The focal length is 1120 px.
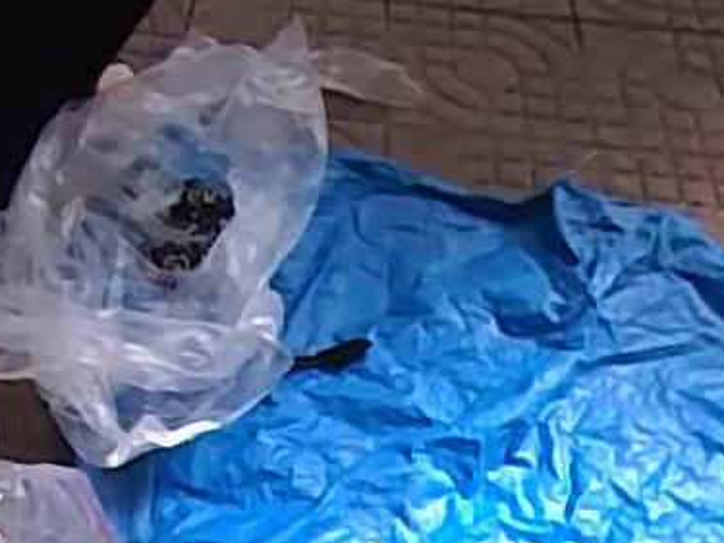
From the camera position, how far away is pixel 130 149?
116.8 cm

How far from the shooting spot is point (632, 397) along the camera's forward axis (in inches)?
44.87

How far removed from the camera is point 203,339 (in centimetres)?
95.0

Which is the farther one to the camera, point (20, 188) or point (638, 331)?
point (638, 331)

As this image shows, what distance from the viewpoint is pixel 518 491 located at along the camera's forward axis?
1040 millimetres

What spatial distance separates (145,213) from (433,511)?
420 millimetres

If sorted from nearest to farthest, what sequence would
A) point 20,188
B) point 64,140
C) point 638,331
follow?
point 20,188, point 64,140, point 638,331

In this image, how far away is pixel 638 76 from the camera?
1.531 m

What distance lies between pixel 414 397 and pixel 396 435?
2.10 inches

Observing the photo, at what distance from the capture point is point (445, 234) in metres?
1.242

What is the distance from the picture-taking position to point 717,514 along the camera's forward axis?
105.7 cm

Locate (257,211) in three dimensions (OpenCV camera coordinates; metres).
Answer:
(-0.102, -0.057, 1.077)

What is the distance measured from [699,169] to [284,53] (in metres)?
0.564

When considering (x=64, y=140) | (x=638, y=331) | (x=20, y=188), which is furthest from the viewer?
(x=638, y=331)

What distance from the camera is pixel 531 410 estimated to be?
107.8 centimetres

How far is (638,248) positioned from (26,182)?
0.633 meters

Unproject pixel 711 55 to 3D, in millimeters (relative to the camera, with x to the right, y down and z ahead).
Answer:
(454, -283, 1594)

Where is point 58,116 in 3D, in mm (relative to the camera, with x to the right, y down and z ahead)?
(-285, -145, 1034)

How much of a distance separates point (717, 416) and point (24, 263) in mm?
673

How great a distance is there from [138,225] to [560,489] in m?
0.484

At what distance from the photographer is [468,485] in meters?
1.023

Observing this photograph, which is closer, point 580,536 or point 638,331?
point 580,536
